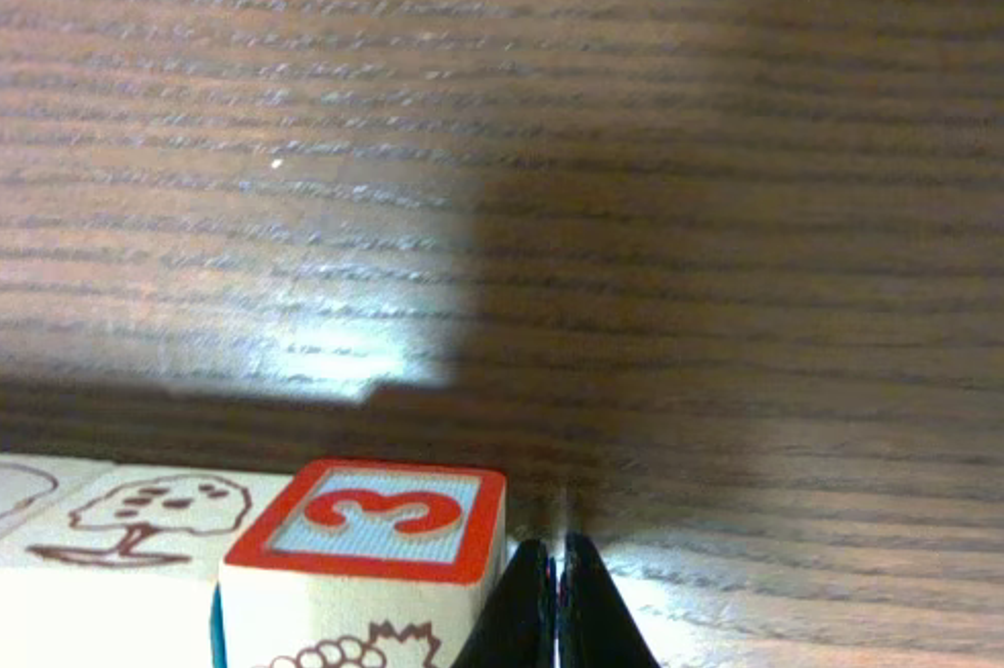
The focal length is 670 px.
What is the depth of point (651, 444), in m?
0.098
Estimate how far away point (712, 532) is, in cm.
10.1
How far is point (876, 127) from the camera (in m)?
0.086
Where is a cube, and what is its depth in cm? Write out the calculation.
Location: (360, 568)
Edges: (221, 590), (487, 590)
Size in the image = 487 - 221 = 266 px
Actual size ≈ 3.0 cm
Depth = focal length · actual size / size in the image = 670 · 3.0 / 266 = 7.6 cm
